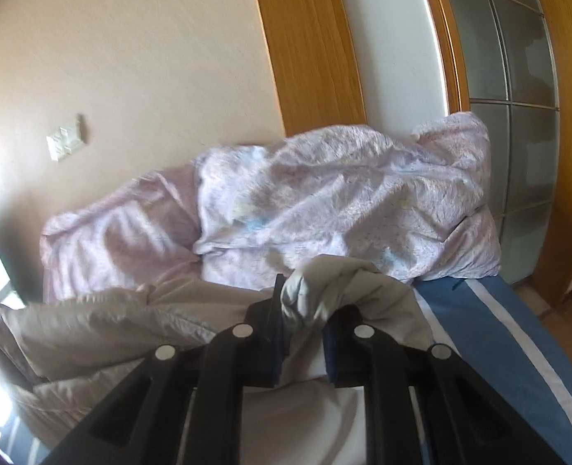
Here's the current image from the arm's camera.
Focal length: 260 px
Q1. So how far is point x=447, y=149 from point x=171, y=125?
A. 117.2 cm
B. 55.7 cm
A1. B

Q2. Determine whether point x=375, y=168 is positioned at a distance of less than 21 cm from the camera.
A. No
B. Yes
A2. A

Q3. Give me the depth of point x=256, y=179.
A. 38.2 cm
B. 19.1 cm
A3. A

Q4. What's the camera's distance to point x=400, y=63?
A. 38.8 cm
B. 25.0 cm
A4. A

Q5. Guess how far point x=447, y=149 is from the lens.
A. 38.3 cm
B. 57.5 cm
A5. A

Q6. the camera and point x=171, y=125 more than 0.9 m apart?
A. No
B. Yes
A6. A

